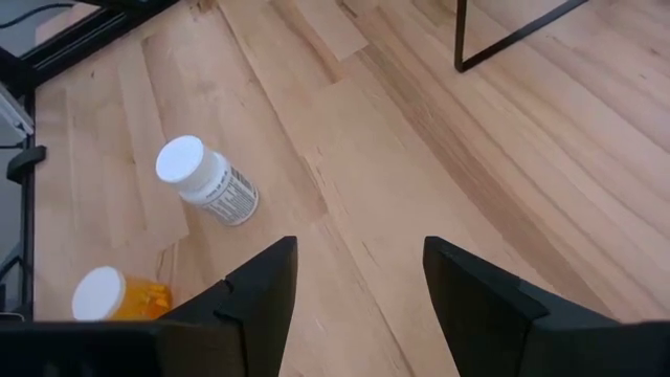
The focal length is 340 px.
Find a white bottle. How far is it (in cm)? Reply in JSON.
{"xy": [194, 168], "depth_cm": 26.4}
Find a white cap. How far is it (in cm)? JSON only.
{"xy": [101, 288], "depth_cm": 27.3}
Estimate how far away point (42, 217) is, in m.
0.426
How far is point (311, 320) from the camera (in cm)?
28.4
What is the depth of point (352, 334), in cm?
27.1
